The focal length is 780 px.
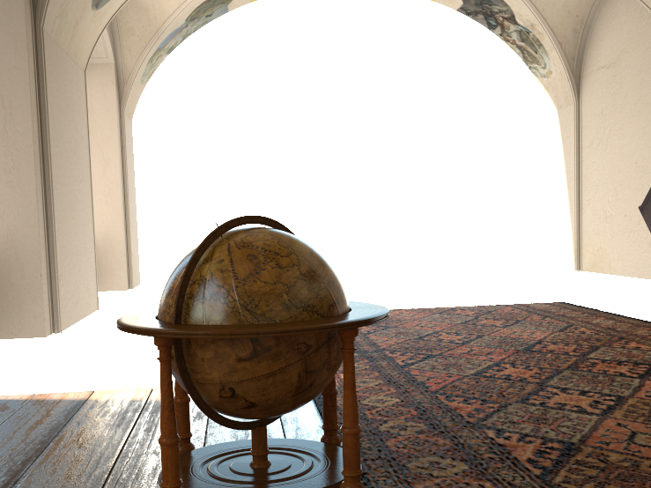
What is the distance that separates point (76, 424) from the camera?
5.58m

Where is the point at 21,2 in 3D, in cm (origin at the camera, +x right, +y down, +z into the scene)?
(-395, -313, 1026)

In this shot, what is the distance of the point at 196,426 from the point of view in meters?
5.42

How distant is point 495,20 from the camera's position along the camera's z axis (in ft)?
66.9

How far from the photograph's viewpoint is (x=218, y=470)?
366cm

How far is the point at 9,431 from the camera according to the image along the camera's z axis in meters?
5.43

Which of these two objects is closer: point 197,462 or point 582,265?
point 197,462

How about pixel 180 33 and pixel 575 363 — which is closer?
pixel 575 363

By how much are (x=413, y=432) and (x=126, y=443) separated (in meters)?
1.88

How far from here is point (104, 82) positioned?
18049 millimetres

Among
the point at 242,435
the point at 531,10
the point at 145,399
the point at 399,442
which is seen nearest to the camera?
the point at 399,442

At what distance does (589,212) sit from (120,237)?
37.1 feet

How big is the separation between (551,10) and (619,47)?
194 centimetres

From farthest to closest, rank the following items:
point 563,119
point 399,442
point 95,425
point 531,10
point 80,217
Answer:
point 563,119 > point 531,10 > point 80,217 > point 95,425 > point 399,442

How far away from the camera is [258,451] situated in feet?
12.1

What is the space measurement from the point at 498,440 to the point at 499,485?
0.84 m

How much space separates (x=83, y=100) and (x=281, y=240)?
11.0m

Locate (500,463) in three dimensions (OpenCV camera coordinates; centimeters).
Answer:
(98, 123, 431)

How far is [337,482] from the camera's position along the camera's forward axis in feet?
11.2

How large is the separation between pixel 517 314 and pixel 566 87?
10695 mm

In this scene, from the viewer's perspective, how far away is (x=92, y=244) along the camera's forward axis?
13704mm

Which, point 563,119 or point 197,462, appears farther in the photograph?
point 563,119

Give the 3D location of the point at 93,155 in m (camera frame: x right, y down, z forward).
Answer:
(-5.35, -2.03, 18.05)
